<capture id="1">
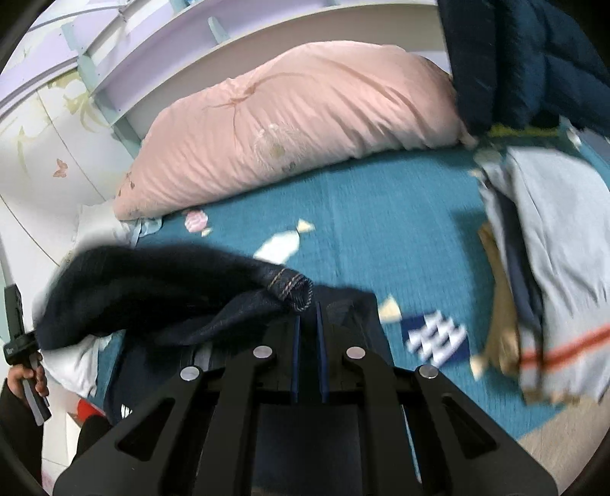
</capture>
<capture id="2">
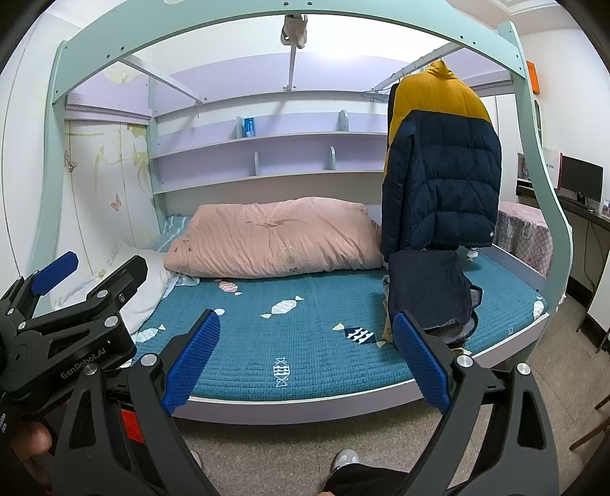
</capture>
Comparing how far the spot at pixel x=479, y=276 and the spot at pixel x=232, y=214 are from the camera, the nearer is the spot at pixel x=479, y=276.
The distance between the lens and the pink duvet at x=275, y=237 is 38.7 inches.
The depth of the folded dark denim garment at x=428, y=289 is 23.2 inches.
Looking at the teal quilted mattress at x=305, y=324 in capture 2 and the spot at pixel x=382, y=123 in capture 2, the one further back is the spot at pixel x=382, y=123 in capture 2.
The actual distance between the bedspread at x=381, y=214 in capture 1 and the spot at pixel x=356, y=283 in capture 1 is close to 5.9 inches.
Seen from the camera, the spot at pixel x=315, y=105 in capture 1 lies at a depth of 16.5 inches.
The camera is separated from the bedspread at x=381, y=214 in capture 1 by 16.8 inches.
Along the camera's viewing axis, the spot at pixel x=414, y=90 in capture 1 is 15.0 inches out.
